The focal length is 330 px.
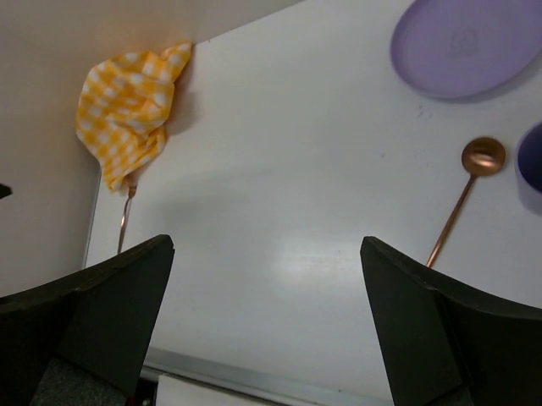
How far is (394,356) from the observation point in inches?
4.20

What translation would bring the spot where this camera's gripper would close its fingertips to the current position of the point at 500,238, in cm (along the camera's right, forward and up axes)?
(28.2, 26.1, -2.9)

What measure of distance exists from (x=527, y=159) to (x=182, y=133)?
0.644m

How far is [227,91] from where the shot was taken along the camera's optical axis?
0.713 m

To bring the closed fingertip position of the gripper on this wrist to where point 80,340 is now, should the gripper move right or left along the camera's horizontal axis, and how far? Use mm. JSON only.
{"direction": "left", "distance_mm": 44}

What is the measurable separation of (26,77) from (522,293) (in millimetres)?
1085

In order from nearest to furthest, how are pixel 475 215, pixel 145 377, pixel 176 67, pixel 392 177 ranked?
pixel 475 215, pixel 392 177, pixel 145 377, pixel 176 67

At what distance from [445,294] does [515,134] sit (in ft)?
1.469

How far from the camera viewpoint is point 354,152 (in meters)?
0.532

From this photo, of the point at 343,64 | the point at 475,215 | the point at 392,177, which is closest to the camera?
the point at 475,215

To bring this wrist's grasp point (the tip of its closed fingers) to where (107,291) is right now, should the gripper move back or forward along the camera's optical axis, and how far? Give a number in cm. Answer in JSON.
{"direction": "back", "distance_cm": 5.5}

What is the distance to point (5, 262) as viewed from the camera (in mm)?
751

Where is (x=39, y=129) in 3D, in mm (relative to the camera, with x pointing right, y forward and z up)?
(-603, 828, 179)

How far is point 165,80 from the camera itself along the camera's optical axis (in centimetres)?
72.8

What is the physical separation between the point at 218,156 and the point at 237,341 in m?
0.357

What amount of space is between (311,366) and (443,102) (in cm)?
43.5

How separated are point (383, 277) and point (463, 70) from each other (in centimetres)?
47.6

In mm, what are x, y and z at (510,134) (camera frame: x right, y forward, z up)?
(302, 428, 86)

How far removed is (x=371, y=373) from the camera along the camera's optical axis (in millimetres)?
449

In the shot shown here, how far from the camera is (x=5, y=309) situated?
0.066m

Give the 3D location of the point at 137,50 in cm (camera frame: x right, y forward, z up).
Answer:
(-35.5, 82.9, 37.9)

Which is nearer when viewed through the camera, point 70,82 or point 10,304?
point 10,304

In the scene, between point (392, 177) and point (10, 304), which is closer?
point (10, 304)

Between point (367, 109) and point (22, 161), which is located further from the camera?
point (22, 161)

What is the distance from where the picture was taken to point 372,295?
5.21 inches

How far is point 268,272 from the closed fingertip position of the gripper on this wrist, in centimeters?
42.8

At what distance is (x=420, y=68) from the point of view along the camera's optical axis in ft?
1.668
